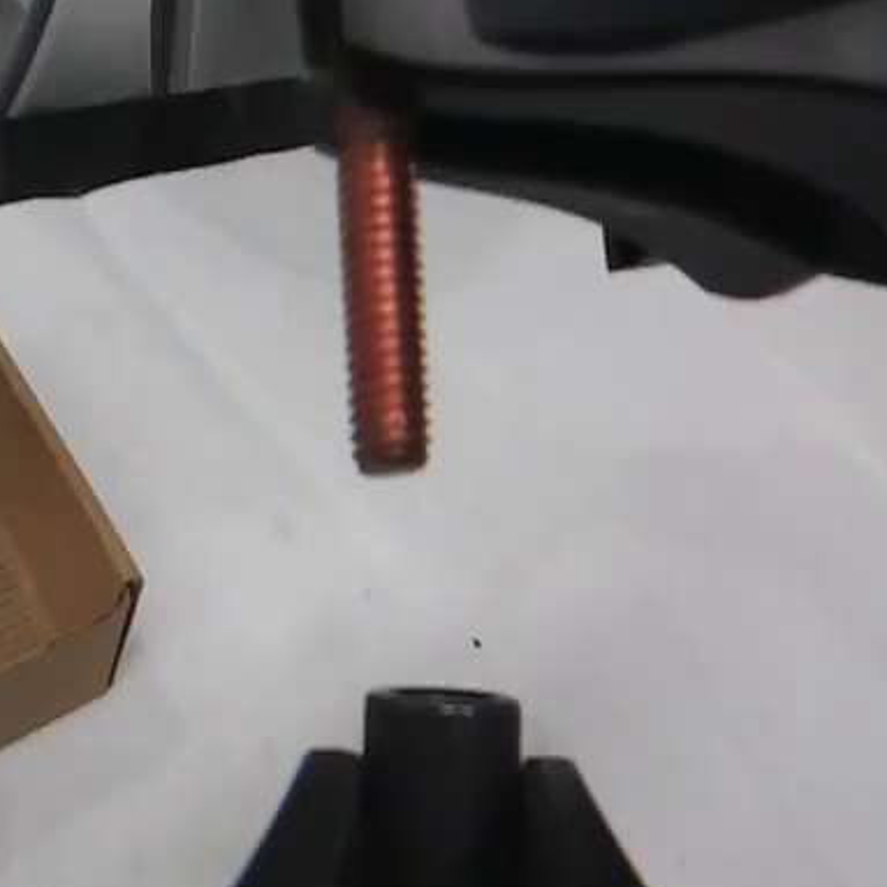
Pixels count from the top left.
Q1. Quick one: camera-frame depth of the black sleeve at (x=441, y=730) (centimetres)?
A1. Its depth is about 11.3 cm.

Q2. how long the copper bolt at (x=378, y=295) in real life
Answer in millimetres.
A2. Probably 35 mm.

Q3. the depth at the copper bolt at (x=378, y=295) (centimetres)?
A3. About 10.8 cm.

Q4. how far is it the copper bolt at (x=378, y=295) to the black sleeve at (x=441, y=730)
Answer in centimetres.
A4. It comes to 4.3 cm.

